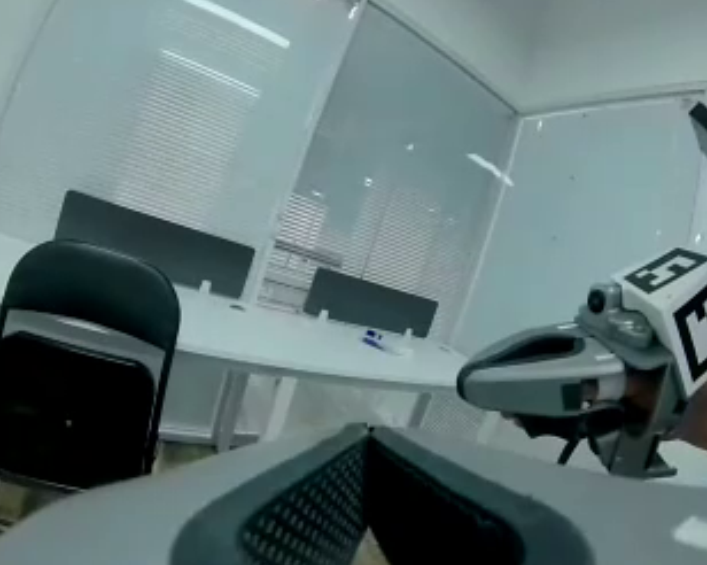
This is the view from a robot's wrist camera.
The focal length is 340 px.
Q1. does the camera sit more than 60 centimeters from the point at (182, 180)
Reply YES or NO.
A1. YES

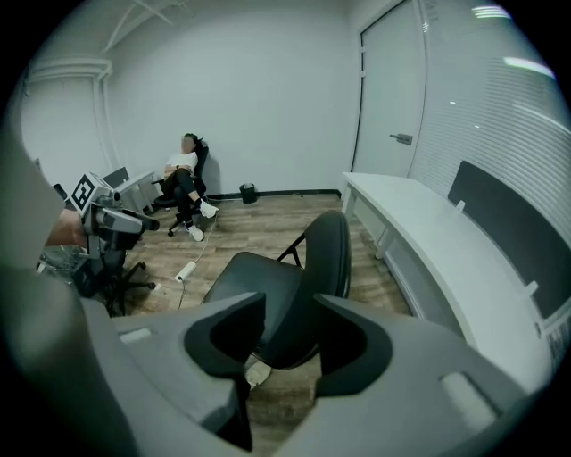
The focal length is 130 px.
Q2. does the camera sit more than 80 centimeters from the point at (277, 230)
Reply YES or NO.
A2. YES

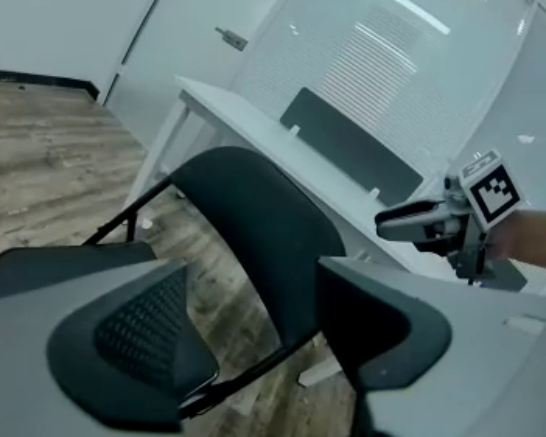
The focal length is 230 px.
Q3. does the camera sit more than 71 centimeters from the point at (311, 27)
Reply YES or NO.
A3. YES

